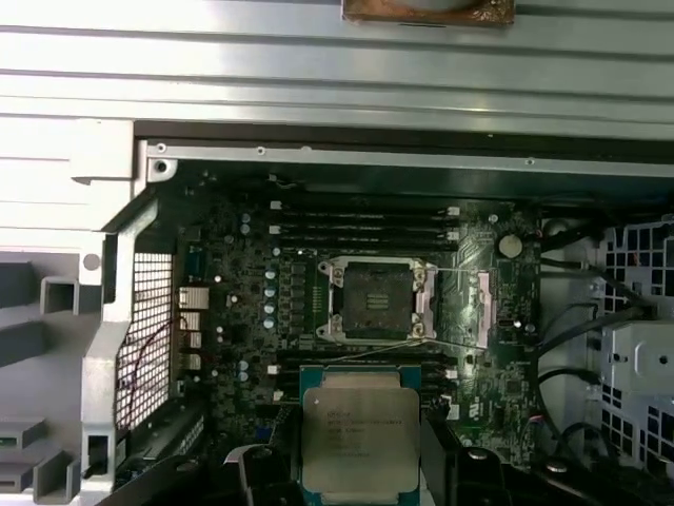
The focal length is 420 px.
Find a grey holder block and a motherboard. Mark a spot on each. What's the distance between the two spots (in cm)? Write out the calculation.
Grey holder block: at (17, 274), depth ~ 35.3 cm
Motherboard: at (317, 278), depth ~ 35.9 cm
Gap across the image ~ 25.7 cm
Depth gap = 35.9 - 35.3 = 0.6 cm
Straight-line distance = sqrt(gap across the image**2 + depth gap**2) = sqrt(25.7**2 + 0.6**2) = 25.7 cm
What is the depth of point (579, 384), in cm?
37.8
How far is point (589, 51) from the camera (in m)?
0.39
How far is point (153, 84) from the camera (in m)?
0.38
